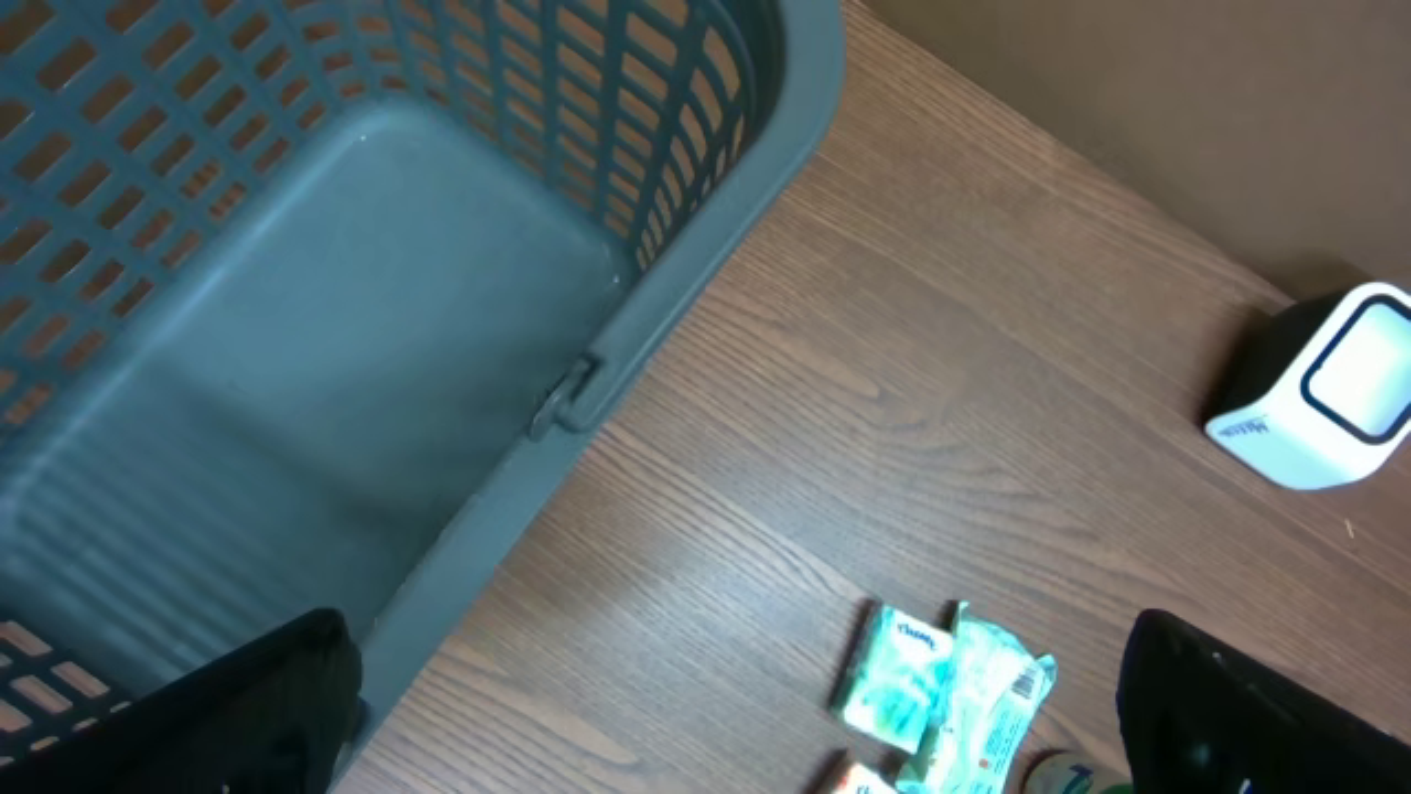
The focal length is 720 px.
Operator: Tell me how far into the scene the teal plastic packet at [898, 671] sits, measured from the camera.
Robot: 43.3 cm
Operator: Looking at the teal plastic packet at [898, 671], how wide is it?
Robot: 5.6 cm
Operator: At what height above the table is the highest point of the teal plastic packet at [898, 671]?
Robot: 3.1 cm
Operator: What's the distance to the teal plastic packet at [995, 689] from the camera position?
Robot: 44.5 cm
